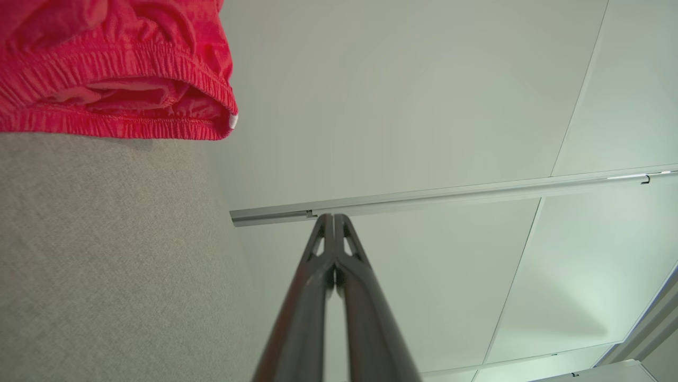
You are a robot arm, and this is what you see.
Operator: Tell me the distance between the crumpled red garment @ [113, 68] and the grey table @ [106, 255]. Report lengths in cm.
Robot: approx. 12.9 centimeters
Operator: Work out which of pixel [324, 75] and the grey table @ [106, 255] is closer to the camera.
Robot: the grey table @ [106, 255]
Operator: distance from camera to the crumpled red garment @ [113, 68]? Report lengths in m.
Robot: approx. 0.132 meters
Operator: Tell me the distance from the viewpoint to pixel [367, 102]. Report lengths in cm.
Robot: approx. 60.5 centimeters
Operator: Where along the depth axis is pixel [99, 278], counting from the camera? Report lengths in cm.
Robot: approx. 17.1 centimeters
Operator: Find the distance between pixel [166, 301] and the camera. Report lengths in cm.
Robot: approx. 23.5 centimeters
